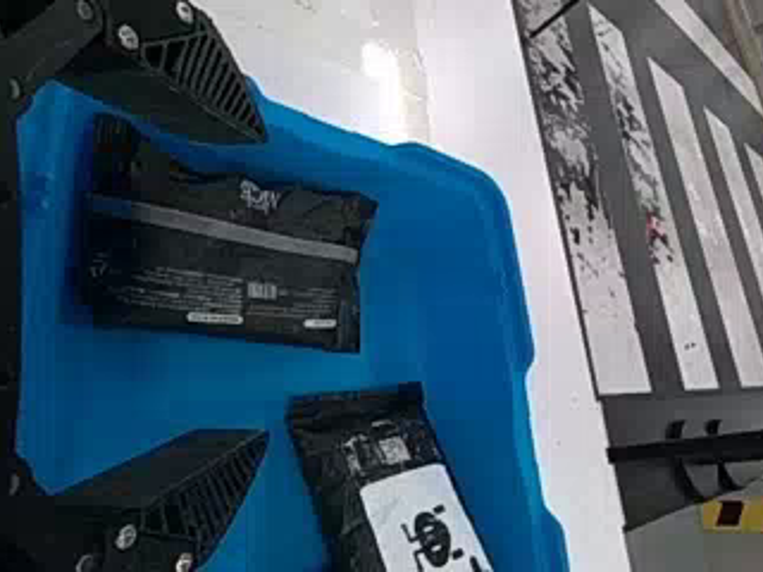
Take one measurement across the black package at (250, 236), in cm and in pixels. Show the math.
Actual size ≈ 12.8 cm
Edge pixels: (87, 217), (362, 249)
Size in pixels = √((362 − 87)² + (249 − 217)²) = 277 px
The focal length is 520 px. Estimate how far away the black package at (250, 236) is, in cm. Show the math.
Depth = focal length × actual size / size in pixels = 520 × 12.8 / 277 = 24.0 cm
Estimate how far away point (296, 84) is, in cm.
33.9
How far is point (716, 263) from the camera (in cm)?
315.8
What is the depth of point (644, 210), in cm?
264.8
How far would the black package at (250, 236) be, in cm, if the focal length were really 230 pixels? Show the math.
Depth = focal length × actual size / size in pixels = 230 × 12.8 / 277 = 10.6 cm
